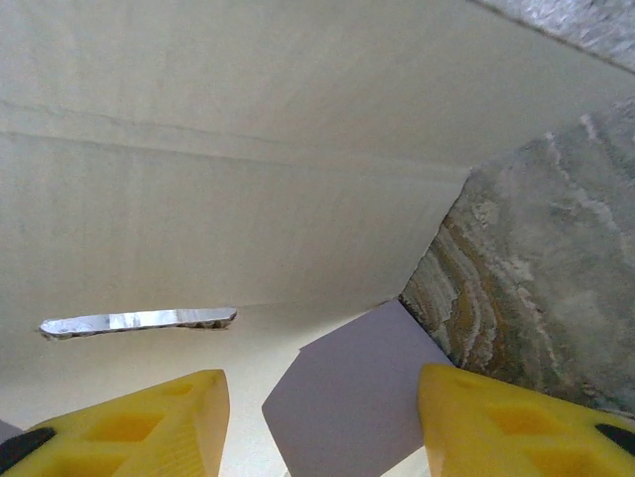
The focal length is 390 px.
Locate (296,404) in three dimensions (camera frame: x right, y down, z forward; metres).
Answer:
(-0.006, 0.042, 0.098)

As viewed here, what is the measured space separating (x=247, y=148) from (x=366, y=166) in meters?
0.03

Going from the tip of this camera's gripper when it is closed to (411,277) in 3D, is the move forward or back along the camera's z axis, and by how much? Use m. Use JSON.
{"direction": "forward", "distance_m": 0.022}

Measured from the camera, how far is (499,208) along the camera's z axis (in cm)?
9.2

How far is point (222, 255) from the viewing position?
0.08m

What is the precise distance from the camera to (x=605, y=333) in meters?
0.08

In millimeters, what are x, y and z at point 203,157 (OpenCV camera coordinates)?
(-18, -13, 62)

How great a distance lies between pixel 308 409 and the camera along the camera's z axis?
97 millimetres

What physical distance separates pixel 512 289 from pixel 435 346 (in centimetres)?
2.8

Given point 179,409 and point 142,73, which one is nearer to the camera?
point 142,73

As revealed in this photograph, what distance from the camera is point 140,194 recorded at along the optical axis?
0.06 m

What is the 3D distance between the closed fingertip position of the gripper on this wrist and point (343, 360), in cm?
1.2

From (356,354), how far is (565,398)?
0.05 meters

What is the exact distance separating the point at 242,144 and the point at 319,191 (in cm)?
2.0

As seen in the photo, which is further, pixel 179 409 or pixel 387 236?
pixel 387 236

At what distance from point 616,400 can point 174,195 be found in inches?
3.66

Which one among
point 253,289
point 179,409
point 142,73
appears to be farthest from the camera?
point 253,289

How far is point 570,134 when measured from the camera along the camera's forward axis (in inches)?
3.09

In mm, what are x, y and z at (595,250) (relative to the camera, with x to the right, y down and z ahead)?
(55, 2, 77)

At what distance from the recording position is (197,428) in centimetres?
7.5

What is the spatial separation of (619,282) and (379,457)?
2.48 inches

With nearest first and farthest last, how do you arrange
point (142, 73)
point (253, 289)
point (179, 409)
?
point (142, 73) → point (179, 409) → point (253, 289)

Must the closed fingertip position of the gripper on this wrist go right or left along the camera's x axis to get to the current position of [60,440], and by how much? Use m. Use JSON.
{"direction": "left", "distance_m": 0.043}

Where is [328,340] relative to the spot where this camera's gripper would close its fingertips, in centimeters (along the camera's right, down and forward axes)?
(0.2, -0.8, 1.3)

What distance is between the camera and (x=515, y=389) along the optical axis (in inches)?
3.01

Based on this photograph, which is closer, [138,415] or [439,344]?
[138,415]

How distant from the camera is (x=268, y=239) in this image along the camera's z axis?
81 mm
